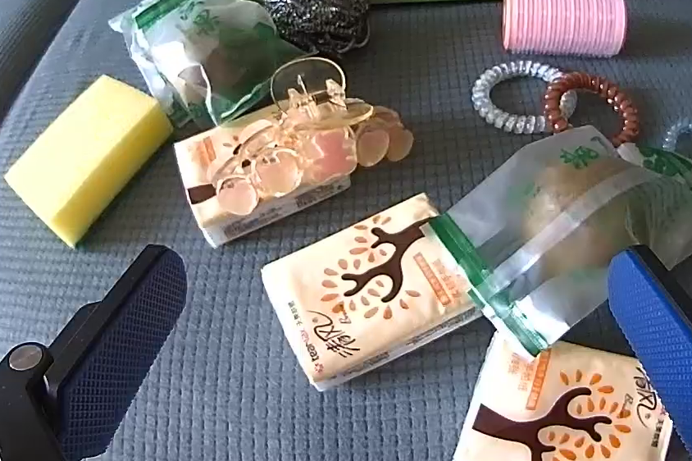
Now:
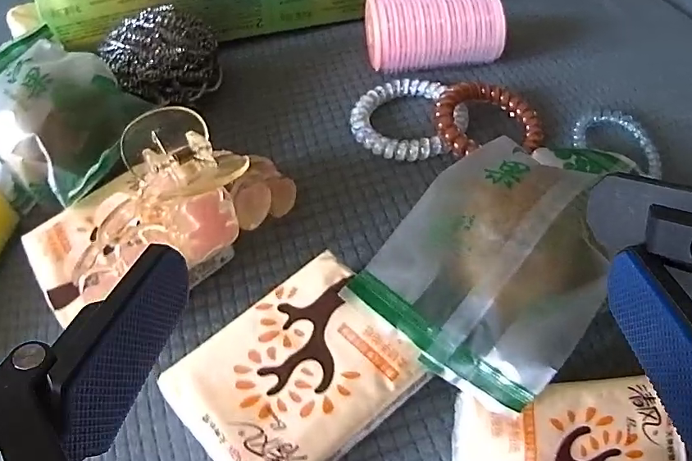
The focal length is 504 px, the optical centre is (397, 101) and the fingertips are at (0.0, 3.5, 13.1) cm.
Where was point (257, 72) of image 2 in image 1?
[401, 35]
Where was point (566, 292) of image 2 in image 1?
[601, 267]
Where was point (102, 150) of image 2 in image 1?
[255, 84]
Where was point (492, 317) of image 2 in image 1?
[533, 272]
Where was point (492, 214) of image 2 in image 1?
[557, 188]
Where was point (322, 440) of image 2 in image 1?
[376, 339]
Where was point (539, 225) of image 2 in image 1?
[591, 204]
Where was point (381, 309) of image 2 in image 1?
[451, 247]
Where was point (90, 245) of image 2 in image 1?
[232, 157]
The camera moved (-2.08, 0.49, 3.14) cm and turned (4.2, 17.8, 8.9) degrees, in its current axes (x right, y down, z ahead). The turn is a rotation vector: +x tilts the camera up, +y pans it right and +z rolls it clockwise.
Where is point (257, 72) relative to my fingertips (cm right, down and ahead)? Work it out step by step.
Same point in image 1: (401, 35)
Lens distortion: too large to triangulate
Depth by eye ~ 26.9 cm
Right of the camera ~ -7.7 cm
Down from the camera ~ -1.6 cm
From the fingertips = (right, down, depth) - fingertips = (-7.7, -1.6, 26.9) - (0.0, 3.5, 13.1) = (-7.7, -5.1, 13.8) cm
Between the fingers? no
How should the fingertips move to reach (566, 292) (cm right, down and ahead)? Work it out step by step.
Same point in image 1: (601, 267)
Lens distortion: large, but it mostly cancels out here
Corrected for the turn = (601, 267) rotated by (-4.2, -17.8, -8.9) degrees = (462, 274)
Parallax in x = 462 - 566 = -104 px
Pixels from centre = 462 - 397 = 65 px
Depth = (focal length * move right - pixels from centre * move ahead) / parallax = (504 * (-2.08) - 65 * 3.14) / (-104) = (-1048.32 - 204.1) / (-104) = -1252.42 / (-104) = 12.0 cm
Right of the camera ~ 4.4 cm
Down from the camera ~ 5.0 cm
From the fingertips = (right, down, depth) - fingertips = (4.4, 5.0, 12.0) - (0.0, 3.5, 13.1) = (4.4, 1.5, -1.1) cm
Between the fingers? maybe
